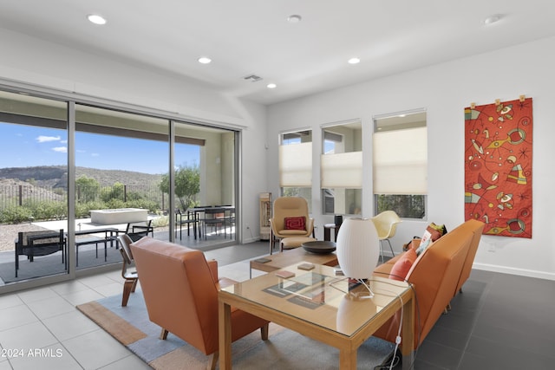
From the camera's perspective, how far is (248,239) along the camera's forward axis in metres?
6.64

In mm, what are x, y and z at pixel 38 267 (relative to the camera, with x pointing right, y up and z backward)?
(-3090, -1066, -3939)

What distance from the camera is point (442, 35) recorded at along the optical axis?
377 cm

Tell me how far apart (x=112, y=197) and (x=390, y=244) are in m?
4.42

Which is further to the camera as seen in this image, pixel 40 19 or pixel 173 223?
pixel 173 223

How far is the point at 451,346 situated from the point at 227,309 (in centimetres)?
178

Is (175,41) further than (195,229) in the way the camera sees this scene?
No

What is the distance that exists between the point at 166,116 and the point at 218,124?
3.68ft

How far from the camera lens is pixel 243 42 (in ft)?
12.9

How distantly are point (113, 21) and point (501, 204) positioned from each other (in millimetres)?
5366

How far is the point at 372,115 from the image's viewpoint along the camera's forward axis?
5.35 metres

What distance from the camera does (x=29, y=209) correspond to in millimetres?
3879

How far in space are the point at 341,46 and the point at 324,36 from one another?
1.20ft

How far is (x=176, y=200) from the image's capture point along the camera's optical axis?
17.7 ft

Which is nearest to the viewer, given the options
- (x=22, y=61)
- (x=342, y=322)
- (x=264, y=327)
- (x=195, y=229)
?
(x=342, y=322)

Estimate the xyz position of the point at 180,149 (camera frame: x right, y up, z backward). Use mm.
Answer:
(-1754, 645, -5523)

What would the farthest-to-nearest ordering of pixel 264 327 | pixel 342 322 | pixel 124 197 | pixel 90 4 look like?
1. pixel 124 197
2. pixel 90 4
3. pixel 264 327
4. pixel 342 322

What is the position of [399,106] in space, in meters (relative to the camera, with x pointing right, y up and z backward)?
(2.03, 1.31, -5.06)

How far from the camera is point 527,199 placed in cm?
399

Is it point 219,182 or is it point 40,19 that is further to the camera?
point 219,182

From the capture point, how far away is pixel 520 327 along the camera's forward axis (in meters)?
2.63

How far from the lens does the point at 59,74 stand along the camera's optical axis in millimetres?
3914

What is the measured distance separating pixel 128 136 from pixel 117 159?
41cm
